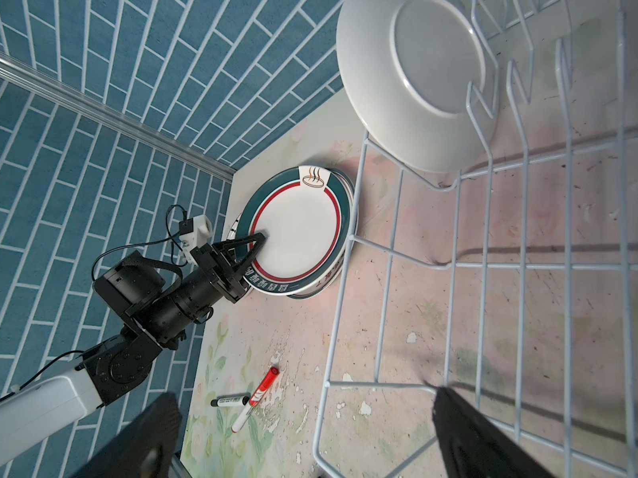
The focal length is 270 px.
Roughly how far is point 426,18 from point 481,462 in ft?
0.96

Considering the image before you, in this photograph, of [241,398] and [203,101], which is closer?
[241,398]

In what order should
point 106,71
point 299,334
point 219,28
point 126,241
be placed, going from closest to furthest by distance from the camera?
point 299,334
point 219,28
point 106,71
point 126,241

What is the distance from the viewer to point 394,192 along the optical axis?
35.6 cm

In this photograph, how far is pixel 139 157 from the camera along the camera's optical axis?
695mm

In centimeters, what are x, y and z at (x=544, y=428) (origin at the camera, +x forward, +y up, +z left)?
(20.0, -12.9, -16.3)

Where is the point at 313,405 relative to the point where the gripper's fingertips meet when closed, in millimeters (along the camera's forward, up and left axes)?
(263, -157, 2)

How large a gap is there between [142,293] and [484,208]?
1.310 feet

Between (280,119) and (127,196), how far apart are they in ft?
1.41

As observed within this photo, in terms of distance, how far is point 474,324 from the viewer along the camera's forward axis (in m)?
0.25

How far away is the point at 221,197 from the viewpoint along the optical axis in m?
0.84

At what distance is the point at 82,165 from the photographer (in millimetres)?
606

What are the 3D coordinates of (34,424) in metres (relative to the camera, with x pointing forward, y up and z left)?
(0.246, -0.175, 0.288)

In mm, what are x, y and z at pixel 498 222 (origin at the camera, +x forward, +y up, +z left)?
(261, 14, -165)

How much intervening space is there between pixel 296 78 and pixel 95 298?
2.064 ft

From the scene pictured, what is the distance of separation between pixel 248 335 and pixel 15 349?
45.4 centimetres

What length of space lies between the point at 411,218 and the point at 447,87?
0.431ft

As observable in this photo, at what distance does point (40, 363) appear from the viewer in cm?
49.7

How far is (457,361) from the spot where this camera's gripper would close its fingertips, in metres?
0.21

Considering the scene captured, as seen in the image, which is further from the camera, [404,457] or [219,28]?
[219,28]

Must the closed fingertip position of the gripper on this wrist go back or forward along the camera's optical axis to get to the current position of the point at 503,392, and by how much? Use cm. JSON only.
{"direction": "forward", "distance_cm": 13.1}

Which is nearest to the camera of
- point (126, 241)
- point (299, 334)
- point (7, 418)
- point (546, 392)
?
point (546, 392)

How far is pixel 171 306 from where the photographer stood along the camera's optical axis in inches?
13.83

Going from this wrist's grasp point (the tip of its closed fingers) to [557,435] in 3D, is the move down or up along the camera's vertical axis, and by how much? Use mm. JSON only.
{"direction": "down", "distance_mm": 75}

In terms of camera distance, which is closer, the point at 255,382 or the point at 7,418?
the point at 7,418

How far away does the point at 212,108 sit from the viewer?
0.62 m

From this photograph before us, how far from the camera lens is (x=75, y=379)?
27.0 cm
